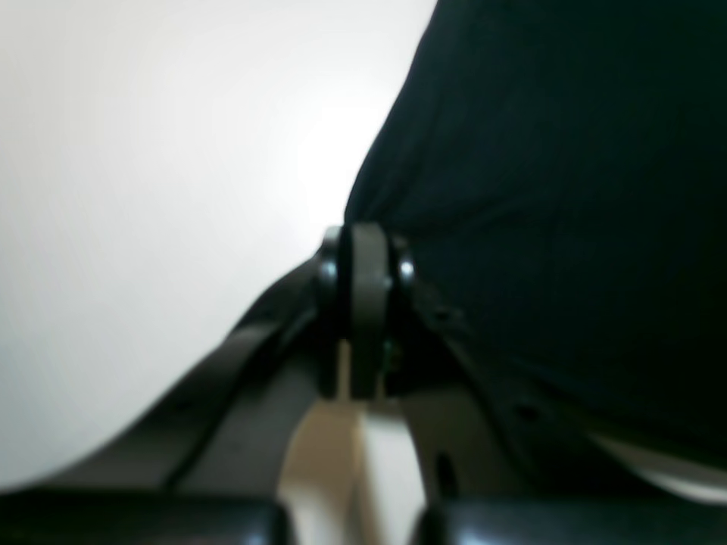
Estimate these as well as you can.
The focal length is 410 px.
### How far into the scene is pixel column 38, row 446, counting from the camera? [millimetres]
134 mm.

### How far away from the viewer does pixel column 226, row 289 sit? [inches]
6.0 in.

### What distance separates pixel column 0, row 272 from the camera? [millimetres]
149 mm.

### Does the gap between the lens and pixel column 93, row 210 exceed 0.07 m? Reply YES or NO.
YES.

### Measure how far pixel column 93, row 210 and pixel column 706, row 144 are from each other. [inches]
10.0 in.

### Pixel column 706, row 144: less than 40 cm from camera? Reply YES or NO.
YES.

